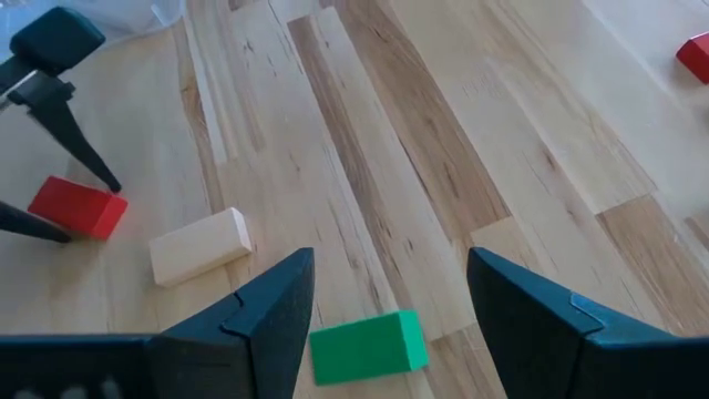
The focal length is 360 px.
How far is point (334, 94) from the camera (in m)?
0.28
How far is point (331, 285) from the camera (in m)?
0.23
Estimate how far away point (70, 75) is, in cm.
32.5
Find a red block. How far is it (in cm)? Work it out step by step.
Pixel: (82, 208)
Opposite edges: (37, 195), (118, 220)
Size in the image = sqrt((118 - 37)^2 + (220 - 195)^2) = 85 px
True size: about 6.4 cm
Depth = focal length * true size / size in the image = 360 * 6.4 / 85 = 27.1 cm
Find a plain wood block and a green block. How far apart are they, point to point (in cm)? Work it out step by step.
Plain wood block: pixel (195, 248), depth: about 23.0 cm
Green block: pixel (368, 348), depth: about 19.4 cm
Gap across the image: about 12.1 cm
Depth gap = 23.0 - 19.4 = 3.6 cm
Straight-line distance = sqrt(gap across the image^2 + depth gap^2) = sqrt(12.1^2 + 3.6^2) = 12.6 cm
